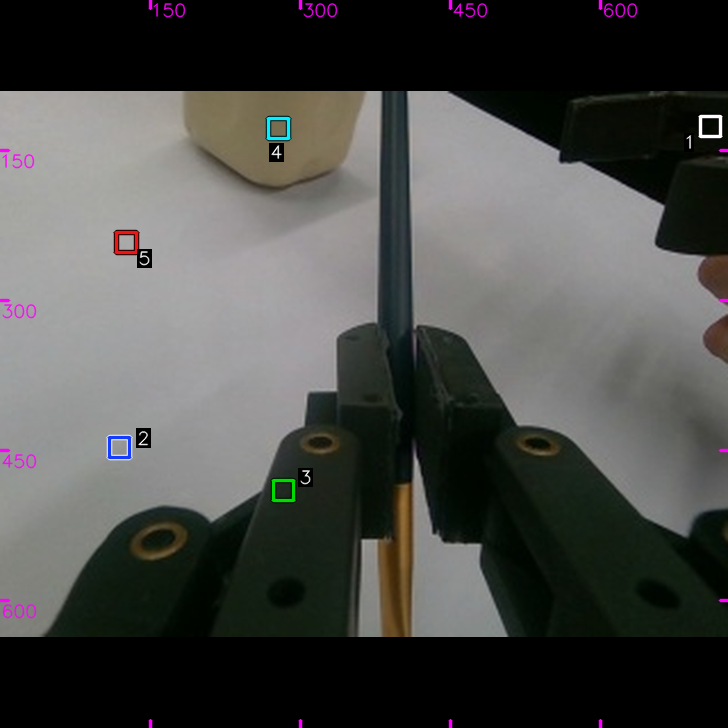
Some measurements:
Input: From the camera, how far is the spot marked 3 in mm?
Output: 64 millimetres
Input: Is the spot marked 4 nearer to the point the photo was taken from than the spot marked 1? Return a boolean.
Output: false
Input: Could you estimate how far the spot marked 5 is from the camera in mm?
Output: 228 millimetres
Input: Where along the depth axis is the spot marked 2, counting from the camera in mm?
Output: 163 millimetres
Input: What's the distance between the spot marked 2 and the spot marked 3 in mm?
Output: 123 millimetres
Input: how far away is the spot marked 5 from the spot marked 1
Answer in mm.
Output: 249 millimetres
